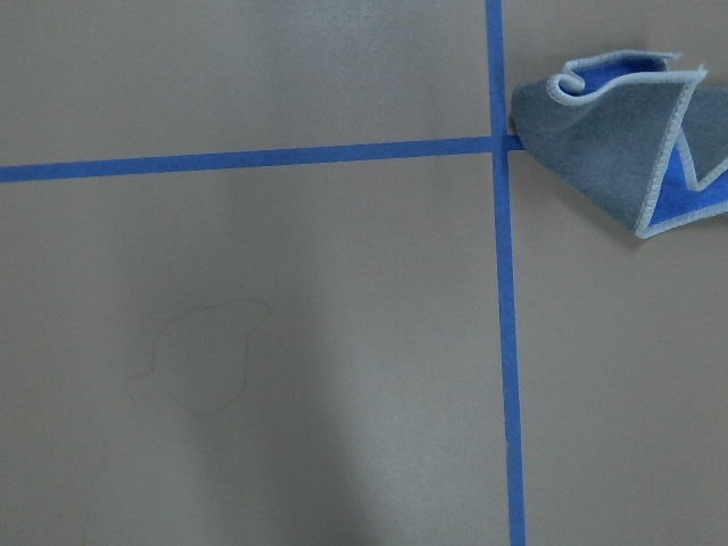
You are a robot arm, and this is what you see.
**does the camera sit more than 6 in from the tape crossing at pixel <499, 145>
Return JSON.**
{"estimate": true}

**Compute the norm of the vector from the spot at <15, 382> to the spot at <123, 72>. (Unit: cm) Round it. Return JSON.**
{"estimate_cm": 21}

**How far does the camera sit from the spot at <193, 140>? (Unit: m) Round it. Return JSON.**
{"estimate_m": 0.33}

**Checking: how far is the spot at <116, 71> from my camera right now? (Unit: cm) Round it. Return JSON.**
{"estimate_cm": 33}

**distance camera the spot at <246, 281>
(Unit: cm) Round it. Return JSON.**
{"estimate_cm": 34}

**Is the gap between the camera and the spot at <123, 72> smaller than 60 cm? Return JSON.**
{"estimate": true}

